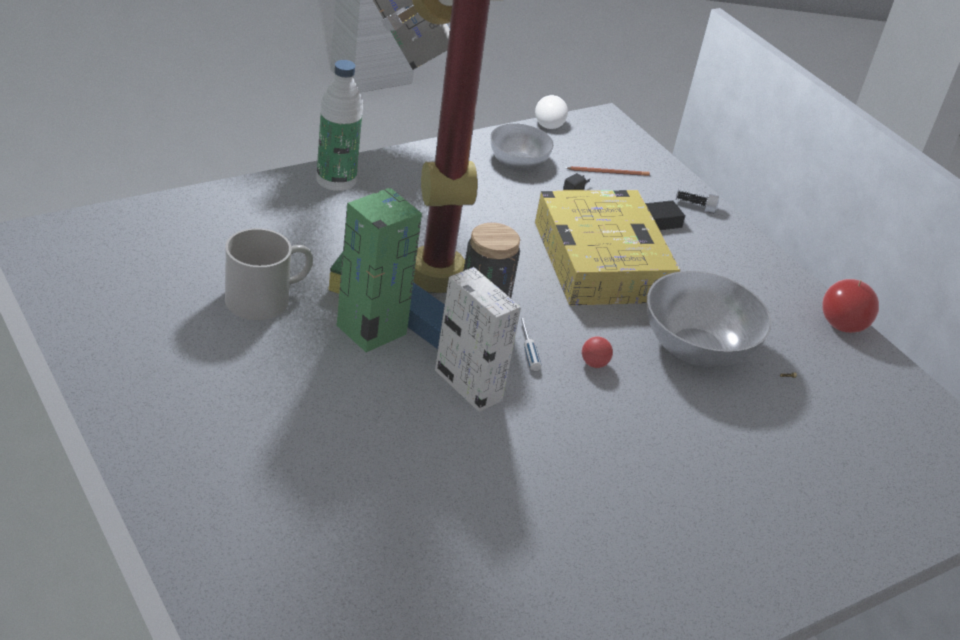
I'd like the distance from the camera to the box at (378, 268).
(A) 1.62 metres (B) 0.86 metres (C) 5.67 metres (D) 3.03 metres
(A)
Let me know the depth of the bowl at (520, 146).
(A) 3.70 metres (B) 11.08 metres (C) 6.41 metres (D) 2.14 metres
(D)
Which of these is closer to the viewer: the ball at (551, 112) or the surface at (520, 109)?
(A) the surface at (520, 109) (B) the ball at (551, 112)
(B)
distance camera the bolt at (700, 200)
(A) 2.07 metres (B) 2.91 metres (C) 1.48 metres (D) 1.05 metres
(A)
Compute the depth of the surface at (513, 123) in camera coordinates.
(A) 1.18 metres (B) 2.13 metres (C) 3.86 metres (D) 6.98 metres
(B)
